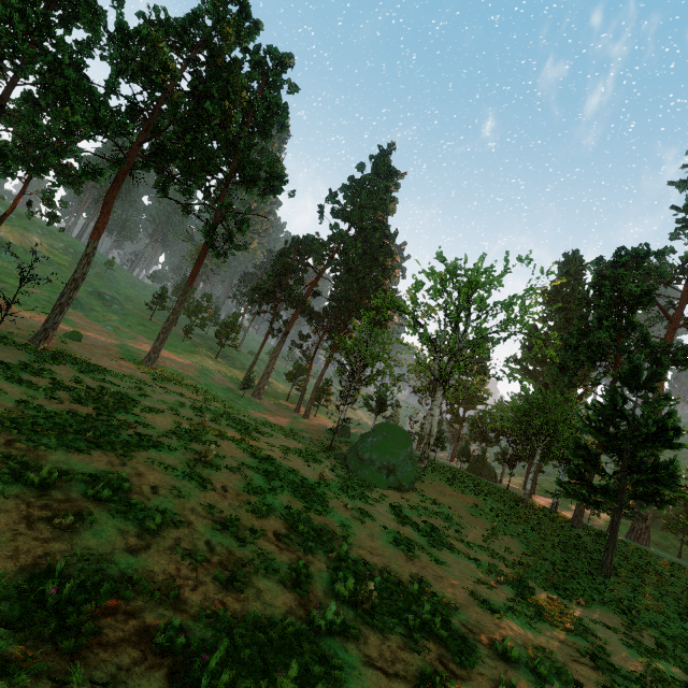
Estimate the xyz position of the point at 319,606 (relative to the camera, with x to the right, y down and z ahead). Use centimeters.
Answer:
(-58, 633, 828)

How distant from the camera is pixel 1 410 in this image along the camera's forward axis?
39.1ft

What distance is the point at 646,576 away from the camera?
892 inches

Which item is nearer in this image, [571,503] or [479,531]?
[479,531]

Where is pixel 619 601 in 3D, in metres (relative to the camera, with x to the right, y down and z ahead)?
(14.88, 13.89, 18.56)

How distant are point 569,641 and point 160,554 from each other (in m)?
14.5

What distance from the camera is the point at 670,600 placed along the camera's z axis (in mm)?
20188

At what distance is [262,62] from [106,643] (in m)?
47.1

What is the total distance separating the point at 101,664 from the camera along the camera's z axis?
4859 mm

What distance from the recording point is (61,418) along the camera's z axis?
13.2 m

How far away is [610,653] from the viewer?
1263 centimetres

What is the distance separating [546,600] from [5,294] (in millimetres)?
52209

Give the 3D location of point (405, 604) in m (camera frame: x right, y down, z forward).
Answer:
(1.97, 8.32, 10.98)

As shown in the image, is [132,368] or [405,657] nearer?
[405,657]

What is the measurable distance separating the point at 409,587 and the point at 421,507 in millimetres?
13171

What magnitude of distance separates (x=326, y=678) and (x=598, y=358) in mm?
30409

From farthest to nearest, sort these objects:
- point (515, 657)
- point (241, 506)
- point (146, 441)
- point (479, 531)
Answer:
point (479, 531) → point (146, 441) → point (241, 506) → point (515, 657)

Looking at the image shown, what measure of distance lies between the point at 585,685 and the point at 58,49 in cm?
4104

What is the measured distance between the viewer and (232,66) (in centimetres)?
3178

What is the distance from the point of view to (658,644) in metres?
15.8

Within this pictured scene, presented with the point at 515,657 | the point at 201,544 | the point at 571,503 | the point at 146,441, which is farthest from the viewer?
the point at 571,503

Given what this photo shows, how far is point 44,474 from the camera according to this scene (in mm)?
8672

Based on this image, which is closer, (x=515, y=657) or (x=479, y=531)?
(x=515, y=657)
